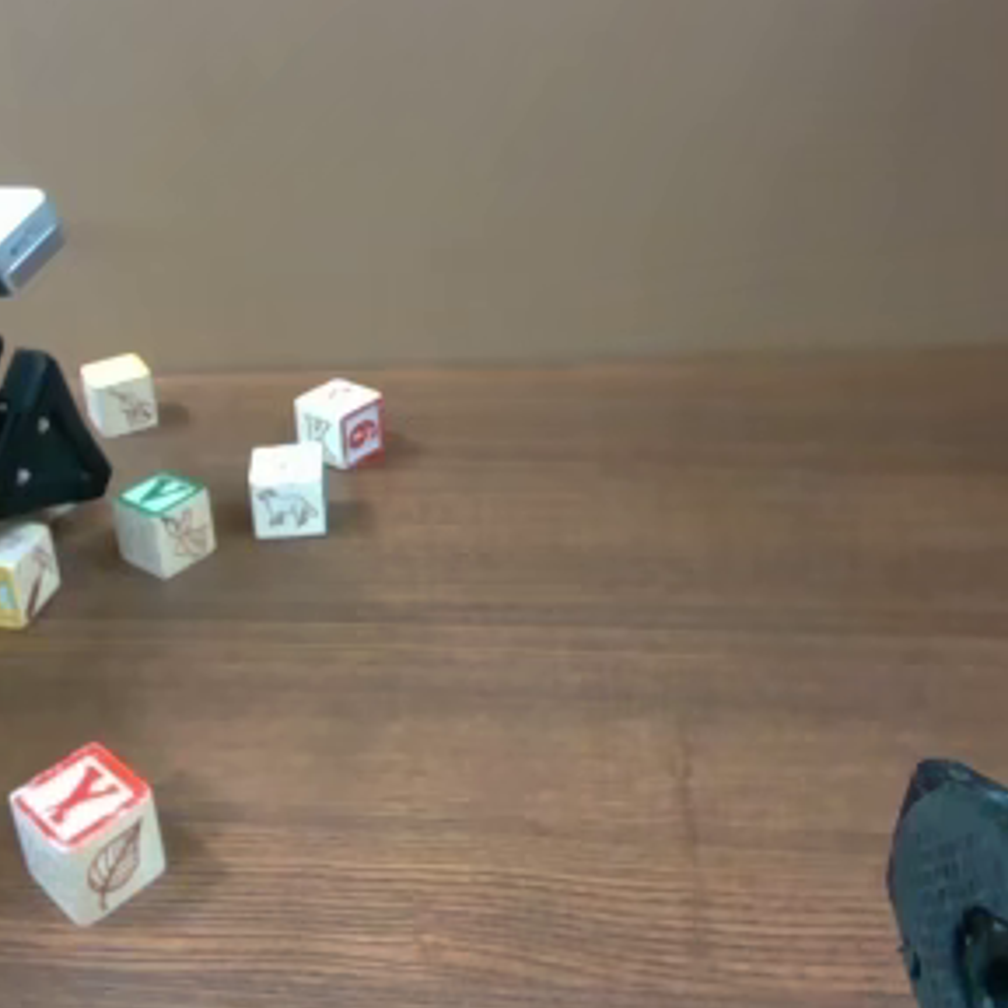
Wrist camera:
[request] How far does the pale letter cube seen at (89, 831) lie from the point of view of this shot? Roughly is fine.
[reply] 0.30 m
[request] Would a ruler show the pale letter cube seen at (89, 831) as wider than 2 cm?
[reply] Yep
